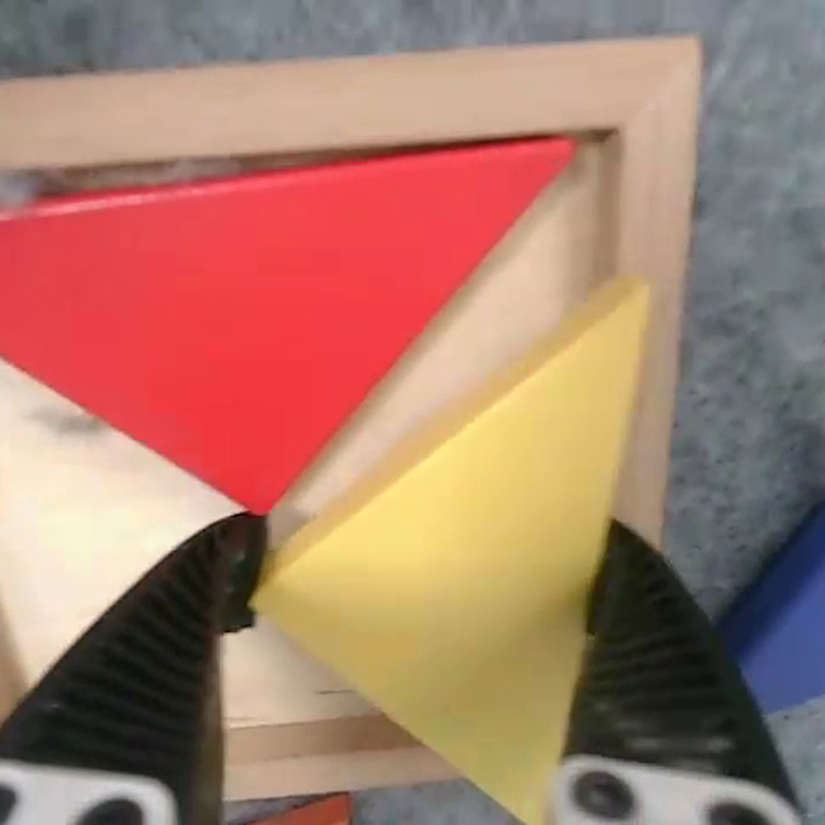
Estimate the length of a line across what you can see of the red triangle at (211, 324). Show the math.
True size ≈ 4.5 cm
Edges: (194, 183), (232, 497)
Size in pixels = √((232 − 194)² + (497 − 183)²) = 316 px
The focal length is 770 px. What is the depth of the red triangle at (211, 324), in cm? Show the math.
Distance from the camera = focal length × true size / size in pixels = 770 × 4.5 / 316 = 11.0 cm
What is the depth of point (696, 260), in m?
0.116
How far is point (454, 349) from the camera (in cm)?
11.6
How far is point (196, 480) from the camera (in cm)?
12.3
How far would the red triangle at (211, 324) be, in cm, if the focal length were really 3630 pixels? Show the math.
Distance from the camera = focal length × true size / size in pixels = 3630 × 4.5 / 316 = 51.7 cm
